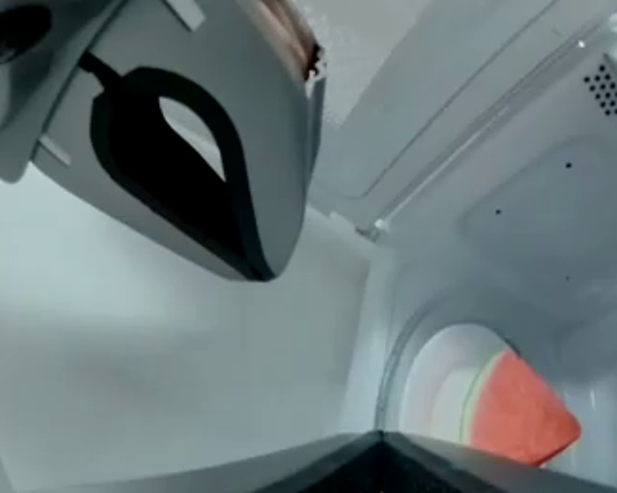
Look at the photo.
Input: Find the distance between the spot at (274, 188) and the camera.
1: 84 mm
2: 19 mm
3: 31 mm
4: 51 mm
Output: 1: 84 mm
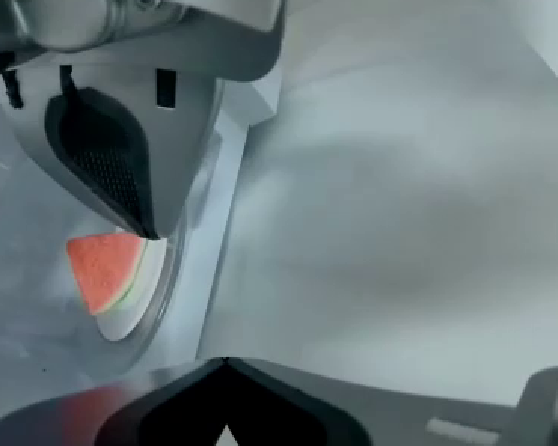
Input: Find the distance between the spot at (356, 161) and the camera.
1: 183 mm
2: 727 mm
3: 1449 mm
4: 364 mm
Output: 1: 183 mm
